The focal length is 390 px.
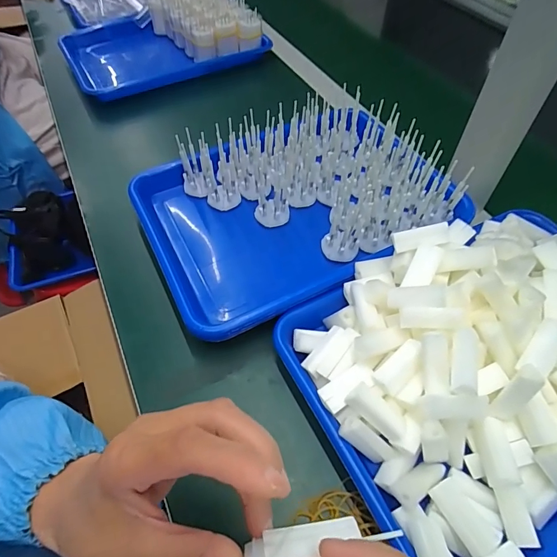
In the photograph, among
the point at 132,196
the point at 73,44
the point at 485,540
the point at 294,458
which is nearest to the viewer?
the point at 485,540

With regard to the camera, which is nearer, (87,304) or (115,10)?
(87,304)

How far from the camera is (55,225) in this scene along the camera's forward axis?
2.534 feet

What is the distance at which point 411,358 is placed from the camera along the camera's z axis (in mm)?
302

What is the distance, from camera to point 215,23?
2.132ft

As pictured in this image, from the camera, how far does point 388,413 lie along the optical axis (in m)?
0.295

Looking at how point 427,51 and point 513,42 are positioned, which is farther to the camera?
point 427,51

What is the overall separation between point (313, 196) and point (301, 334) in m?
0.188

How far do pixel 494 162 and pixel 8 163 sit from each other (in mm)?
958

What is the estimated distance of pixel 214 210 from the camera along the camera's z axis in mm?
464

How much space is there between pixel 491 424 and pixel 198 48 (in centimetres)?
70.2

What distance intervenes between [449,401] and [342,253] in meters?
0.183

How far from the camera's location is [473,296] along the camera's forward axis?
1.078ft

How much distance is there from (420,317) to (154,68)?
760 mm

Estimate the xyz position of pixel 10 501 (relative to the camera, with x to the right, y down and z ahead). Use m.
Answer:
(-0.152, 0.127, 0.218)

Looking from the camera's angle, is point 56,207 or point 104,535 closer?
point 104,535

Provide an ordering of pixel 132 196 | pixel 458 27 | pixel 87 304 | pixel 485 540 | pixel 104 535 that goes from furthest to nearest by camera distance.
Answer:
pixel 458 27, pixel 87 304, pixel 132 196, pixel 485 540, pixel 104 535

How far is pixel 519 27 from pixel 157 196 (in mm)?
400

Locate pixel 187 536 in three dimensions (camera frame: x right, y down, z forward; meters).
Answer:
(-0.043, 0.120, 0.181)

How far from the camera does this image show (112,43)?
2.477 feet

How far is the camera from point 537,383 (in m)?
0.269

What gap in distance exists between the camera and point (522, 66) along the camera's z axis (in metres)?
0.357

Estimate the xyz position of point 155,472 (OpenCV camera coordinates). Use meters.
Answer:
(-0.052, 0.082, 0.165)
